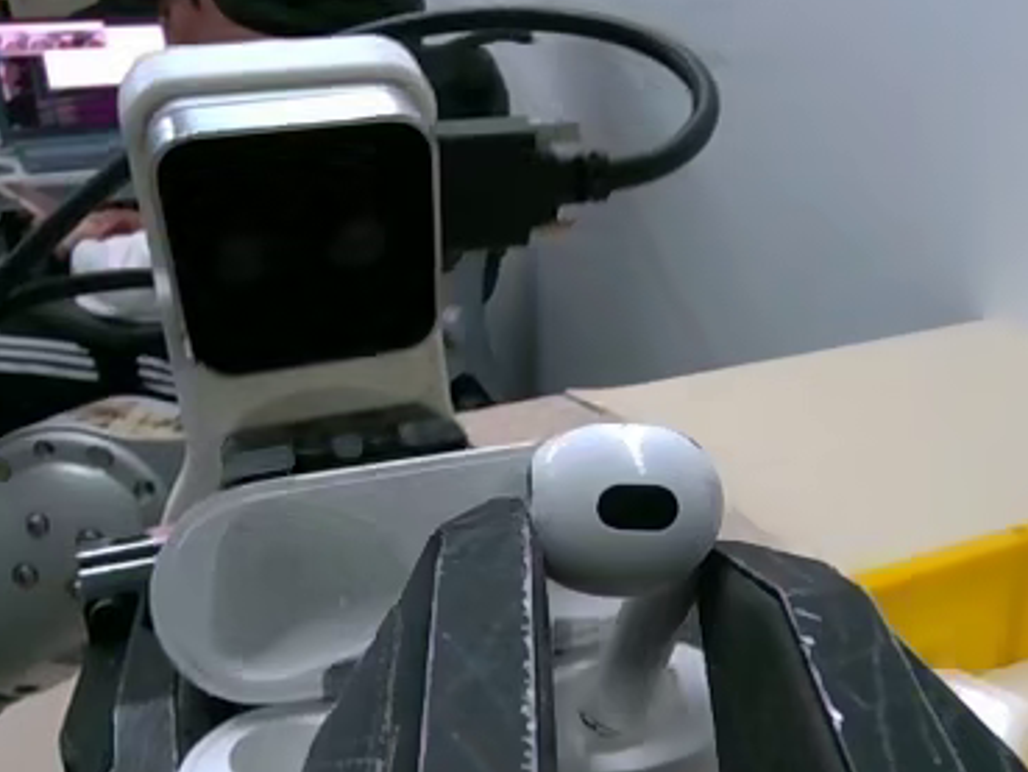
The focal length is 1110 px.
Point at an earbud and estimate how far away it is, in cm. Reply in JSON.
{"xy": [625, 497], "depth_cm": 9.6}
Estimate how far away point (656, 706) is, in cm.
10.9
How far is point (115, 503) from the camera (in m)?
0.234
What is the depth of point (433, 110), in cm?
16.3
